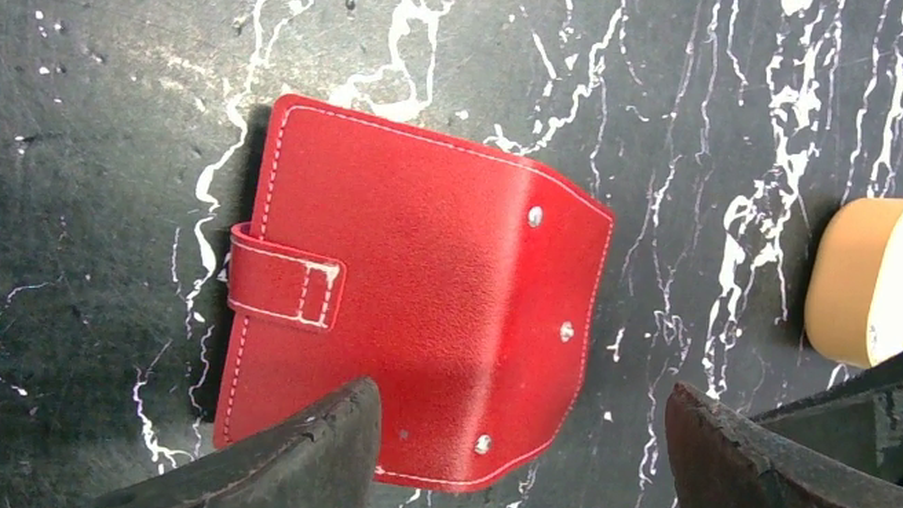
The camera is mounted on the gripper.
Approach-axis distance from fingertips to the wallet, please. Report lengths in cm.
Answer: Around 3.9 cm to go.
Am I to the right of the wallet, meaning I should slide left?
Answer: Yes
